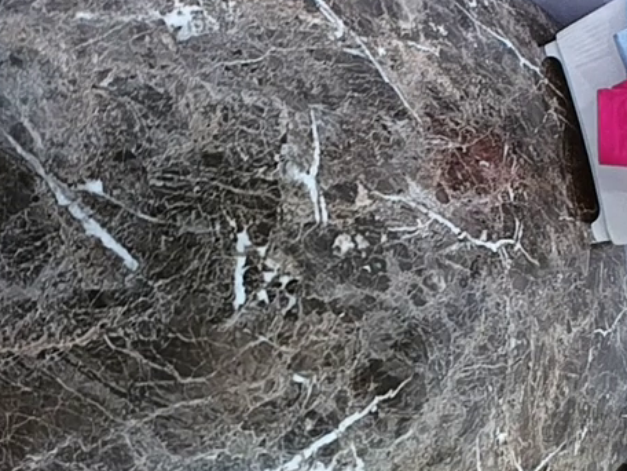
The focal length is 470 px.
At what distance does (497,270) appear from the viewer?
0.38 meters

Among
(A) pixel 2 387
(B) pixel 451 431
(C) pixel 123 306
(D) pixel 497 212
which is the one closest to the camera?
(A) pixel 2 387

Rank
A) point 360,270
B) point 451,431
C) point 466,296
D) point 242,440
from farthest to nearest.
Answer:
1. point 466,296
2. point 451,431
3. point 360,270
4. point 242,440

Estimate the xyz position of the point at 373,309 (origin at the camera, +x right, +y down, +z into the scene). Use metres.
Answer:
(0.036, 0.044, 0.283)

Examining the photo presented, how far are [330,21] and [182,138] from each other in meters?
0.15

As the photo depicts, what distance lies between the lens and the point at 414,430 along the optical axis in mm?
286

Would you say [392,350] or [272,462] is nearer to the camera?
[272,462]

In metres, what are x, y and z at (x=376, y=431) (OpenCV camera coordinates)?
(0.039, 0.117, 0.267)

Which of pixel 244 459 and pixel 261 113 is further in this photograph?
pixel 261 113

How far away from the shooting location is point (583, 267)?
509mm

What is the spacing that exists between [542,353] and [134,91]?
1.341 ft

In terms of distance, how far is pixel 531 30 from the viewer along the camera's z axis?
1.846 ft

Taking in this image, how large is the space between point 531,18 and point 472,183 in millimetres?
380

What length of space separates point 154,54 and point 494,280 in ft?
1.00

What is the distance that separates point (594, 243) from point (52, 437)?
622 mm

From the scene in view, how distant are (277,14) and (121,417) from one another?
251 mm

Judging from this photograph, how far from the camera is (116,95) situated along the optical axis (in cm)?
20.9

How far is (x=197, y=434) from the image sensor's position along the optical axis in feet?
0.66

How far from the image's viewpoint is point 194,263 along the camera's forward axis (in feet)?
0.72

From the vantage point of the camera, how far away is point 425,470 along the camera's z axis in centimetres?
28.8

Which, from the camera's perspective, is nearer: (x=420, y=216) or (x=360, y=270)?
(x=360, y=270)

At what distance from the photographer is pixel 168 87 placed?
0.23m

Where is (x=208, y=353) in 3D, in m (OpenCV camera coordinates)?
(-0.049, 0.055, 0.214)
